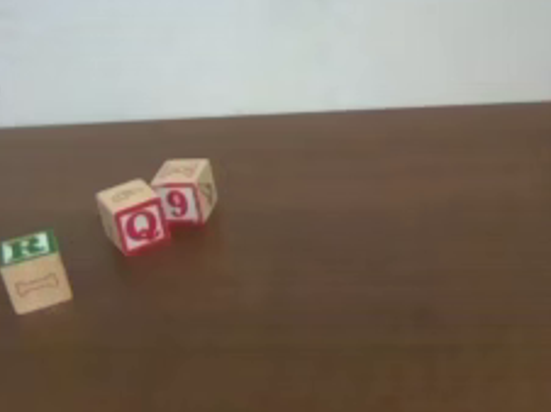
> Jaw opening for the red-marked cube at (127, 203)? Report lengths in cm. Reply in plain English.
Around 3.3 cm, I'd say.
